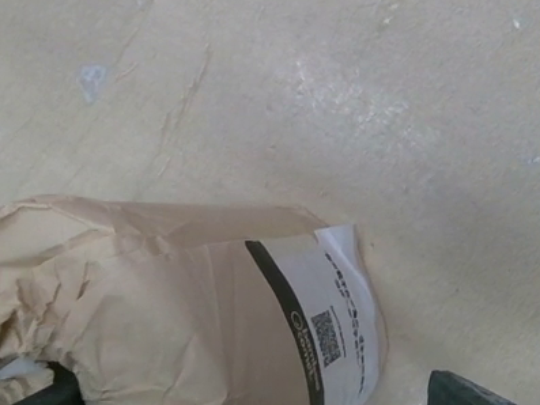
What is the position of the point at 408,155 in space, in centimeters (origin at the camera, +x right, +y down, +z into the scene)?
(4.9, -1.7, 21.2)

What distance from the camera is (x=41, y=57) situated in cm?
28.5

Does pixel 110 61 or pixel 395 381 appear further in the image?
pixel 110 61

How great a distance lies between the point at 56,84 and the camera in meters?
0.280

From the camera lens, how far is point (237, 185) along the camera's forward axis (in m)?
0.240

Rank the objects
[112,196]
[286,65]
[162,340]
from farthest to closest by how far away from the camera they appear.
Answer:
[112,196]
[286,65]
[162,340]

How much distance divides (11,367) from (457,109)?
0.160 meters

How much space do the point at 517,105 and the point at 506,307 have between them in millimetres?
68

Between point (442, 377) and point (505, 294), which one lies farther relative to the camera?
point (505, 294)

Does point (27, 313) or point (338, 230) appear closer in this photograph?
point (27, 313)

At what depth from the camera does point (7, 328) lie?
0.406ft

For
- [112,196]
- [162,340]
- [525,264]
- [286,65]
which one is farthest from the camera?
[112,196]

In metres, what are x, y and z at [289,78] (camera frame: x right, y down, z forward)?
(0.007, -0.048, 0.232)

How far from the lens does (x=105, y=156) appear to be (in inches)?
10.53

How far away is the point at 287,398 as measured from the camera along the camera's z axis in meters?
0.132

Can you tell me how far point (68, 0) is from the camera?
0.279 m

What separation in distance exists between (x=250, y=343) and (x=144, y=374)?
0.024 m

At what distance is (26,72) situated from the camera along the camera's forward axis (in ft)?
0.947

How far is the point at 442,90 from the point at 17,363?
0.524 ft

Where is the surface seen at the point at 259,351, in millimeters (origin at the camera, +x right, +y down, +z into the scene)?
(-2, 33, 127)

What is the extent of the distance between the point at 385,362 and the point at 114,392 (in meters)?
0.121

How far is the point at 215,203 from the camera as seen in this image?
0.799 feet

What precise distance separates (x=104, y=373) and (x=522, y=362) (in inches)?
5.63
